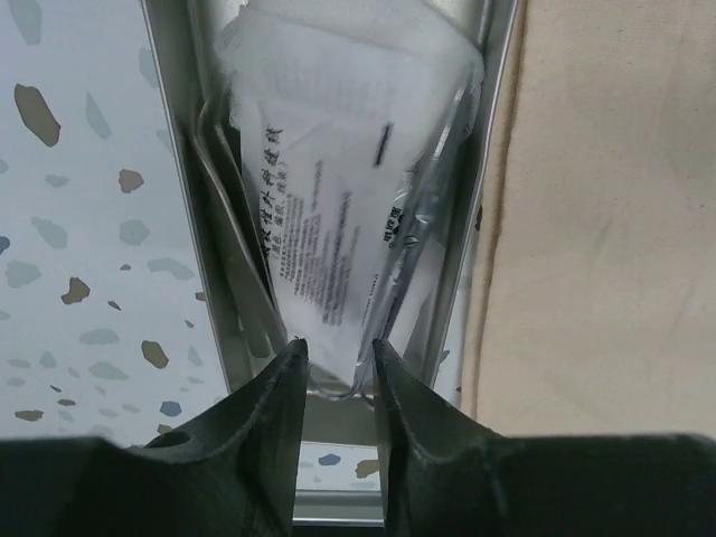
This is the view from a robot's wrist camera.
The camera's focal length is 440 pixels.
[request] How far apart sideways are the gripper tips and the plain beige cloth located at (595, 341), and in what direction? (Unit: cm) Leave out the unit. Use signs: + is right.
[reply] 11.2
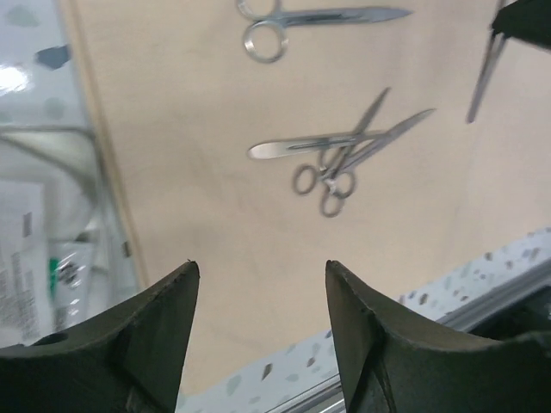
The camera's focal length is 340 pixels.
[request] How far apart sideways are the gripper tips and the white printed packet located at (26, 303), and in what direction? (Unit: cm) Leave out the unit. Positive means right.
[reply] -14.2
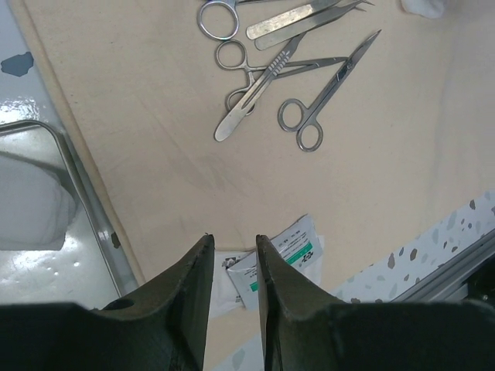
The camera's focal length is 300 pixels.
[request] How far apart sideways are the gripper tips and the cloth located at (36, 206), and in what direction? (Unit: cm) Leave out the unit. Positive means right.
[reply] -12.3
